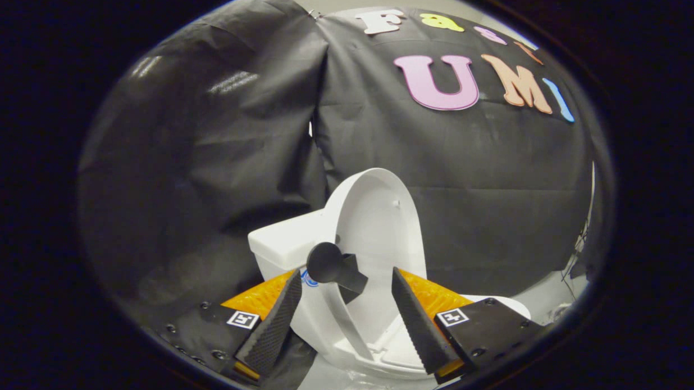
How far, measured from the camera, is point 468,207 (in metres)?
0.535

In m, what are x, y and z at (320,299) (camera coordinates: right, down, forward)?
(-0.039, 0.176, 0.226)

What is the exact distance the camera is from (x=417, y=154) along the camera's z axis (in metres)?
0.576

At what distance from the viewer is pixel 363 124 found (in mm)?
621

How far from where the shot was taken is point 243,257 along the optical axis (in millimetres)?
319

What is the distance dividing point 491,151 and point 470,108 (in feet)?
0.606

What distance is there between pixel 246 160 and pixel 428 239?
0.641 m

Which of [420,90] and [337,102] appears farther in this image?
[337,102]

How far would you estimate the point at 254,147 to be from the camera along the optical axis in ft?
1.284

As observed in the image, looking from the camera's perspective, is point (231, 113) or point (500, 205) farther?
point (500, 205)

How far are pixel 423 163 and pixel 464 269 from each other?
508 mm

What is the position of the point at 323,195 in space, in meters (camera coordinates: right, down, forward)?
(-0.076, 0.000, 0.593)

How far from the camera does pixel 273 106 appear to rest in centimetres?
43.8

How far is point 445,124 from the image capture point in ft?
1.698

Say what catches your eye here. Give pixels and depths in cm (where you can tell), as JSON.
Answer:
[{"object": "white tank", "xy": [284, 239], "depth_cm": 22.0}, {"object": "seat", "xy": [391, 346]}, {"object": "toilet lid", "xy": [379, 217]}, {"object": "black knob handle", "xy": [329, 263]}]

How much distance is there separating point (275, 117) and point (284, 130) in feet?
0.180

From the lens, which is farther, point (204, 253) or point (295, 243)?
point (204, 253)

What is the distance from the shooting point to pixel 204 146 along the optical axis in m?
0.289
